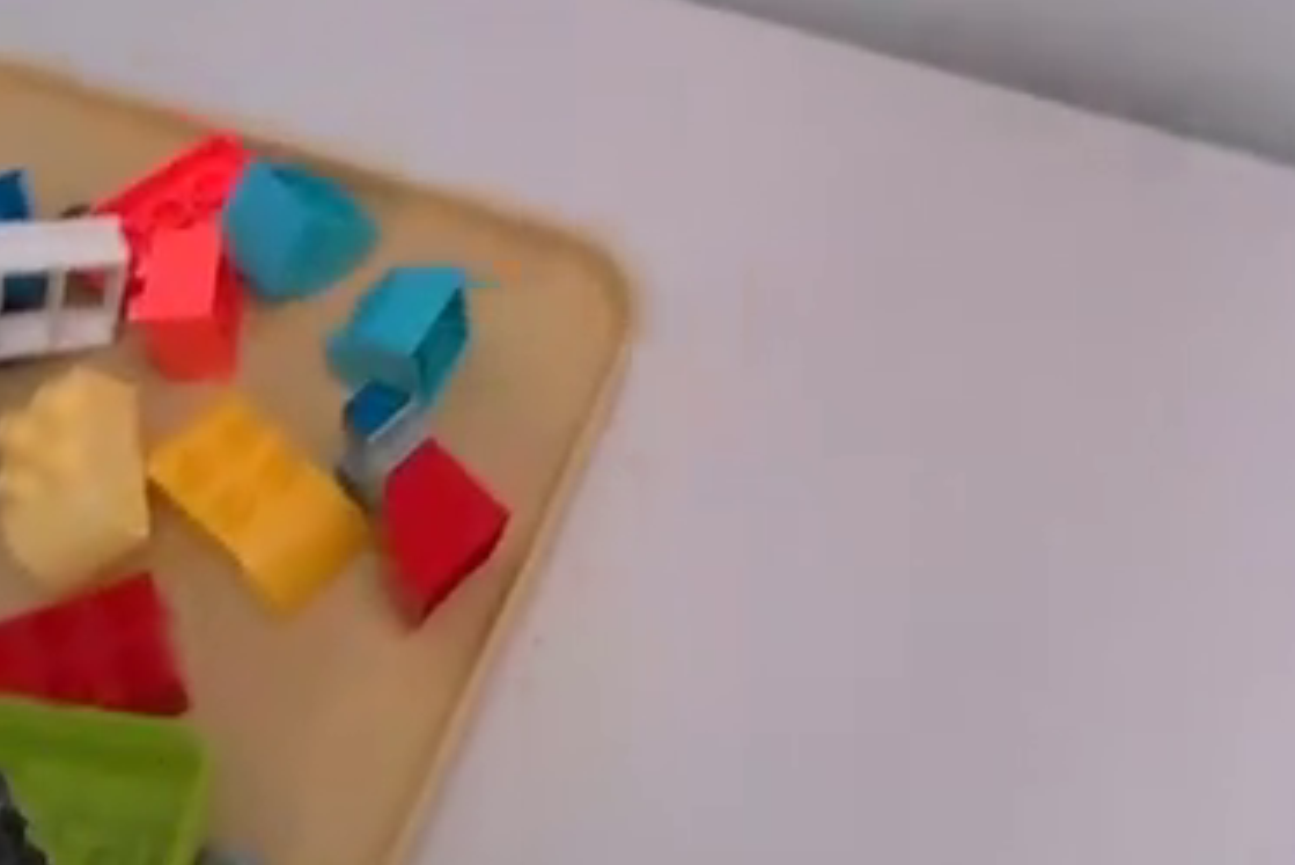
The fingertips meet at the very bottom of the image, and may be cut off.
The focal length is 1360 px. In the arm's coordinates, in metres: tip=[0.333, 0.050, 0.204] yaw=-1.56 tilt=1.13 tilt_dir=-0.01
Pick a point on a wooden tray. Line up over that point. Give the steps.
Wooden tray: at (328, 727)
Spot straight below the gripper: below the image
Offset right in the image ≈ -0.073 m
Offset up in the image ≈ 0.108 m
Image right, in the arm's axes = (cos(yaw), sin(yaw)) = (cos(-1.56), sin(-1.56)) = (0.011, -1.000)
Image up, in the arm's axes = (-sin(yaw), cos(yaw)) = (1.000, 0.011)
Move = offset right × image right + offset up × image up = -0.073 × (0.011, -1.000) + 0.108 × (1.000, 0.011) = (0.107, 0.074) m
Target = tip + move = (0.333, 0.050) + (0.107, 0.074) = (0.440, 0.124) m
Distance to move = √(0.107² + 0.074²) = 0.130 m
Already lined up (within 0.02 m)? 0.130 ≥ 0.02, so no
